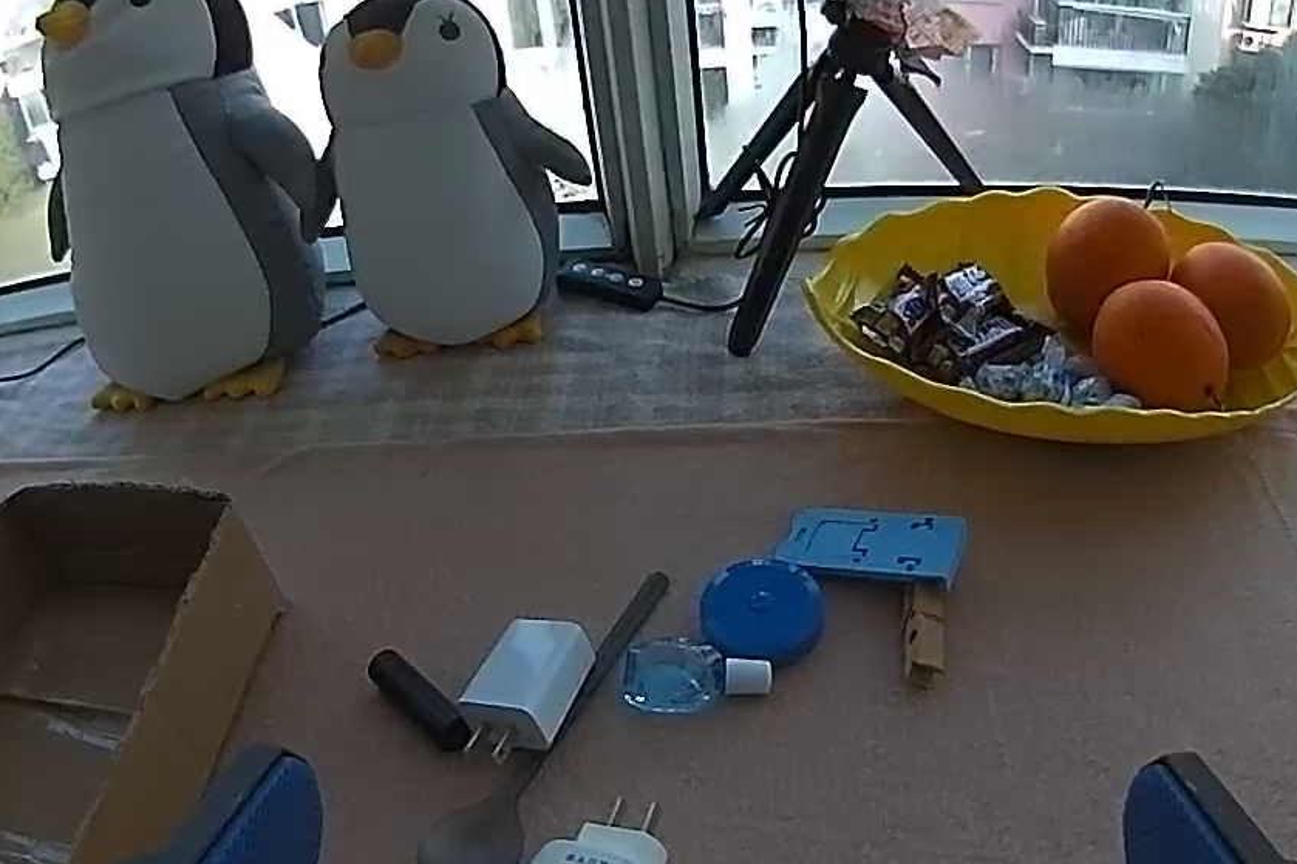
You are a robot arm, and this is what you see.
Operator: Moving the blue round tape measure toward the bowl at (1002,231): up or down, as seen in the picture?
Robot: up
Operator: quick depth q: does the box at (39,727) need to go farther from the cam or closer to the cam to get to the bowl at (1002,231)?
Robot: farther
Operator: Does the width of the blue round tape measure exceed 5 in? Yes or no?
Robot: No
